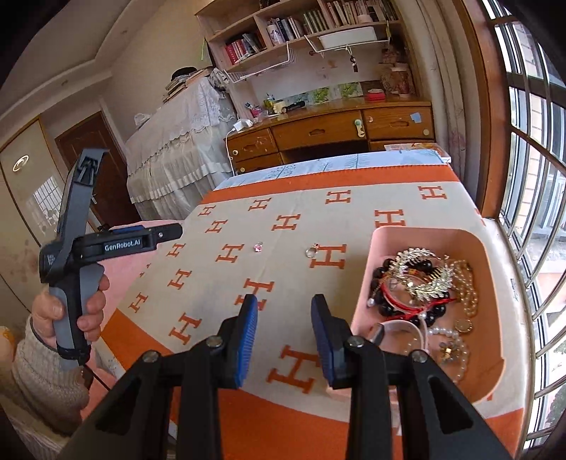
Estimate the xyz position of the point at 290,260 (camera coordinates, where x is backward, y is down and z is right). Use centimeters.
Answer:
(-29.9, 2.4, 1.0)

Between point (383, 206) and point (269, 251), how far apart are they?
0.194 metres

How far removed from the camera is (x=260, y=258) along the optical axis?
0.323 metres

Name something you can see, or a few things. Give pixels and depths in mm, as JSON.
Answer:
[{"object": "H-patterned blanket", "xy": [283, 276], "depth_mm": 281}]

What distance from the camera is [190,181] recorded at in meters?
1.422

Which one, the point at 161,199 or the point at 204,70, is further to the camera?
the point at 161,199

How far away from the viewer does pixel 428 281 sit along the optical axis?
177mm

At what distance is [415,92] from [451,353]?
1247mm

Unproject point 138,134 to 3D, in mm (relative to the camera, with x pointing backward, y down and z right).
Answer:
(-1636, -1112, -1484)

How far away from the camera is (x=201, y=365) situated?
63 mm

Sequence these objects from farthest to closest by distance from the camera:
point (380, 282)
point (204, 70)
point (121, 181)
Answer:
point (121, 181) → point (204, 70) → point (380, 282)

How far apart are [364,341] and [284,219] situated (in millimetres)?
320

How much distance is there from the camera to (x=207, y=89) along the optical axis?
1.113 m

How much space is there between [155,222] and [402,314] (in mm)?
1272

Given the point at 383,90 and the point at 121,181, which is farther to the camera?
the point at 121,181

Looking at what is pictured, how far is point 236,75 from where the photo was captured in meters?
1.130

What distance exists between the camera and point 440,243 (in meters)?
0.195

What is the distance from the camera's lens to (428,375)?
0.169 ft
